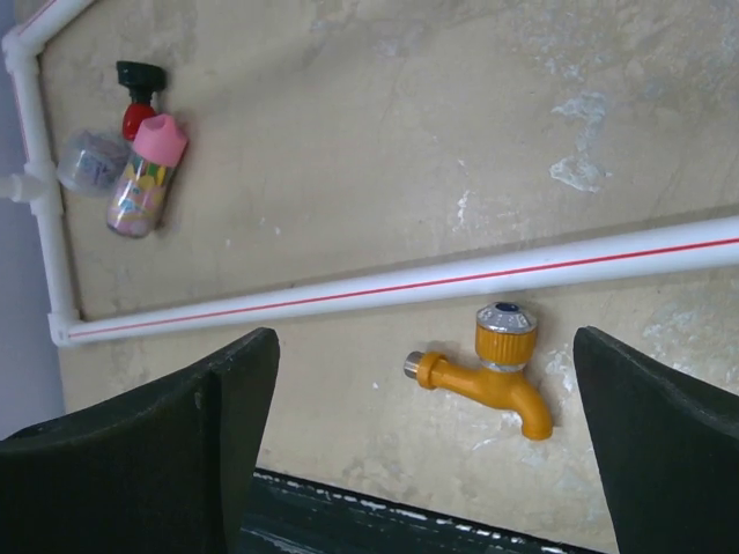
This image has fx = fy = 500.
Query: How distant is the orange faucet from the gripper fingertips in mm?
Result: 182 mm.
